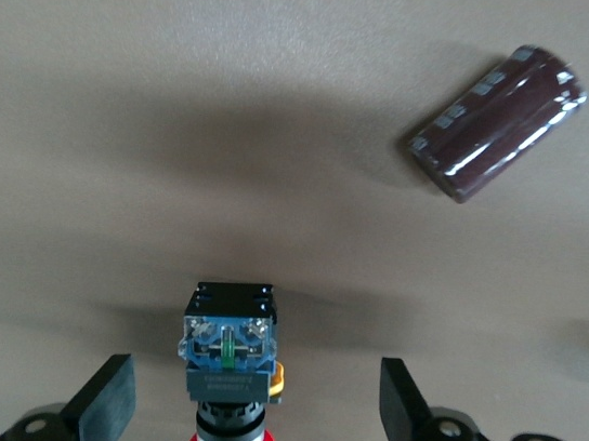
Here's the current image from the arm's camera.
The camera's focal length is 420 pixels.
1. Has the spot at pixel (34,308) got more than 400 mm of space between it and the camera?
Nope
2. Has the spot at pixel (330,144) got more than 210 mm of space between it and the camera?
Nope
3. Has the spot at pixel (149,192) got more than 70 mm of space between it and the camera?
Yep
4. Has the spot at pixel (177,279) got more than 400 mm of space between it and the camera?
Nope
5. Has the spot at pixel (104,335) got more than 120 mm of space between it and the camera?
Yep
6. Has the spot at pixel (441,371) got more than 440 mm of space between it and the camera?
Nope
